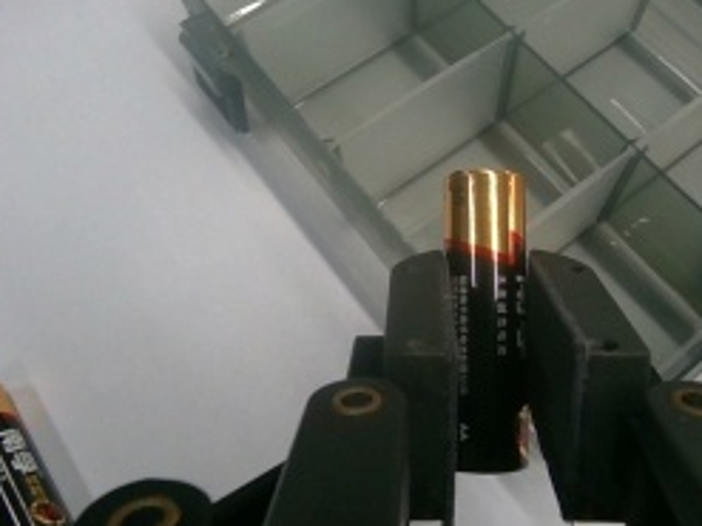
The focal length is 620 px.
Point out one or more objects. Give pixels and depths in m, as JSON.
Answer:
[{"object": "loose battery", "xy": [4, 467], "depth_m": 0.170}, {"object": "box", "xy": [453, 98], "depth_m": 0.177}]

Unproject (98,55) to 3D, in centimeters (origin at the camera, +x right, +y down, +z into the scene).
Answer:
(-9.1, -7.6, 23.9)

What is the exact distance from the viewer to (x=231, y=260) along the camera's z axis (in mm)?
201

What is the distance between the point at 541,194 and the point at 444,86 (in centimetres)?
5.1

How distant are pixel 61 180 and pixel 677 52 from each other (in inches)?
8.59

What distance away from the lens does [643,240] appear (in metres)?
0.173

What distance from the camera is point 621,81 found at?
208 millimetres

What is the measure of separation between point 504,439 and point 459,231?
3.1 cm

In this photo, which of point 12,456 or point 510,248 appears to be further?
point 12,456

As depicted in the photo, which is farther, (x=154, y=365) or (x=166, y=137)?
(x=166, y=137)

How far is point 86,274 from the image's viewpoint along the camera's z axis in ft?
0.672

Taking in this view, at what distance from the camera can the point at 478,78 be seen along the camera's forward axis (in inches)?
6.96

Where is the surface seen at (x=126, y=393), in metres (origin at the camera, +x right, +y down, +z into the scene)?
(-0.065, 0.038, 0.188)

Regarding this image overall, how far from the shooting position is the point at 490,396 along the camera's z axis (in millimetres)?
86

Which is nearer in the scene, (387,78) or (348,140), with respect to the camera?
(348,140)

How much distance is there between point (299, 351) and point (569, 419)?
0.126m

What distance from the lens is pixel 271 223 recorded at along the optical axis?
0.671 feet

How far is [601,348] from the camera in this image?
0.067m
